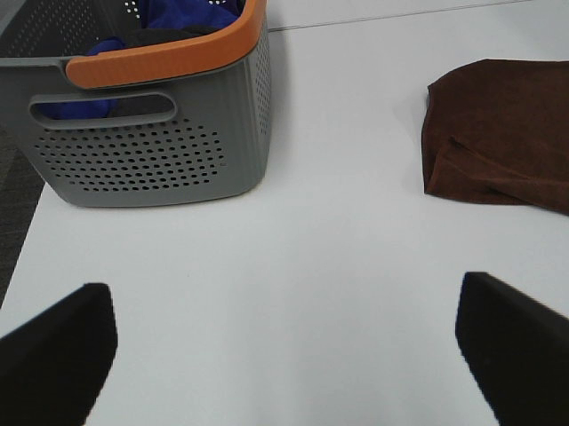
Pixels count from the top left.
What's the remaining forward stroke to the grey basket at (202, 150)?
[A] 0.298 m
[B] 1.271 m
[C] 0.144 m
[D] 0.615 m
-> [A] 0.298 m
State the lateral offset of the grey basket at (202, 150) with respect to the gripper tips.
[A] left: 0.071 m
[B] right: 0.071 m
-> [A] left: 0.071 m
